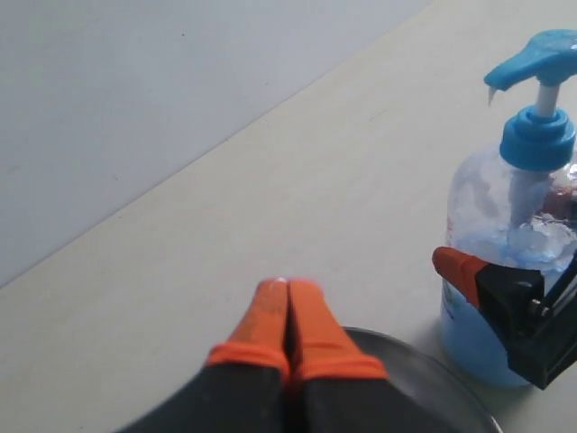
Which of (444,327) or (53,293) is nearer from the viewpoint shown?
(444,327)

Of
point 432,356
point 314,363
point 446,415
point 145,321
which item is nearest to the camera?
point 314,363

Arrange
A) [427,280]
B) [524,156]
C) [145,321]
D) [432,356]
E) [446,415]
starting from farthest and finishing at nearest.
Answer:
[145,321], [427,280], [432,356], [446,415], [524,156]

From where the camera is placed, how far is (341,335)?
0.294 ft

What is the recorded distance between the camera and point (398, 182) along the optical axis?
526 mm

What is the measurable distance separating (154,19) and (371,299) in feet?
1.254

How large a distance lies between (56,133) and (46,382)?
0.257 meters

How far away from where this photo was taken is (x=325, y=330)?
90 millimetres

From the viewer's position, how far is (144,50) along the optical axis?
50.8 centimetres

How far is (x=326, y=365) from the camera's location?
0.077 meters

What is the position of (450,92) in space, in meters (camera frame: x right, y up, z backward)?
(0.228, 0.145, -0.621)

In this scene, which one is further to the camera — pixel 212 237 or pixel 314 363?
pixel 212 237

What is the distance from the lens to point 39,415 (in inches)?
16.44

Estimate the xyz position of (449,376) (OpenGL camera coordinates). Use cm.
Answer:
(13.0, -14.3, -35.7)

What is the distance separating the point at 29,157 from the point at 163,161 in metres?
0.160

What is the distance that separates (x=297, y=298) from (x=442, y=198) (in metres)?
0.428

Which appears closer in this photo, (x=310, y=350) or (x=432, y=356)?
(x=310, y=350)

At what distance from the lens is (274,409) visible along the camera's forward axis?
6.4 cm

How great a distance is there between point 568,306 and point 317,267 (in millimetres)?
273

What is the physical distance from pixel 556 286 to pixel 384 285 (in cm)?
22.2

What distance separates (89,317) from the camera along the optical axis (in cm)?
48.2

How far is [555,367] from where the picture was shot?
0.726ft

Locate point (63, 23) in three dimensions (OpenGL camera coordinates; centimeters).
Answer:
(-22.1, 17.1, -44.4)
